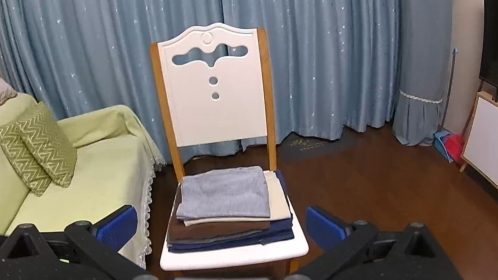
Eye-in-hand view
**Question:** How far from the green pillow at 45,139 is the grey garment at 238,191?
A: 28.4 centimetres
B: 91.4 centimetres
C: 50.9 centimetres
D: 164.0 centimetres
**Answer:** B

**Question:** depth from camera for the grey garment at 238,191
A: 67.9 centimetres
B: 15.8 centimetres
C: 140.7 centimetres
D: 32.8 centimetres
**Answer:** A

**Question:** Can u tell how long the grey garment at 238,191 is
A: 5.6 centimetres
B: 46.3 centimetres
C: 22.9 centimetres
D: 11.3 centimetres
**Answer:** C

